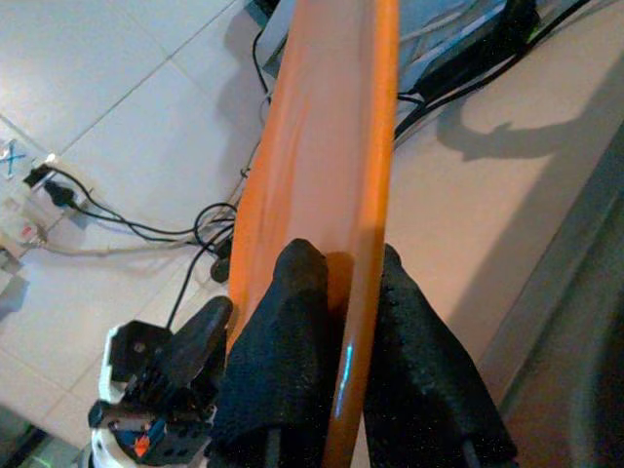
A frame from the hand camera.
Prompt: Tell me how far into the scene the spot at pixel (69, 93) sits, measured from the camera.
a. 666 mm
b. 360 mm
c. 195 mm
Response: a

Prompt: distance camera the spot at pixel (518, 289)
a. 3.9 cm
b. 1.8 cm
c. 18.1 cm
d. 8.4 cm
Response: c

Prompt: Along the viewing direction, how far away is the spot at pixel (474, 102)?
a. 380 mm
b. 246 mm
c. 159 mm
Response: a

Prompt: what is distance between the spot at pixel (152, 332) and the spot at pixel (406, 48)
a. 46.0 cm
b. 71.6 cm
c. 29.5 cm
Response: a

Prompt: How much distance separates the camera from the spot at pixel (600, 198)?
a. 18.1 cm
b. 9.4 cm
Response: a

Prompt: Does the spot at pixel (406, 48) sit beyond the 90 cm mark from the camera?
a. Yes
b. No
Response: b

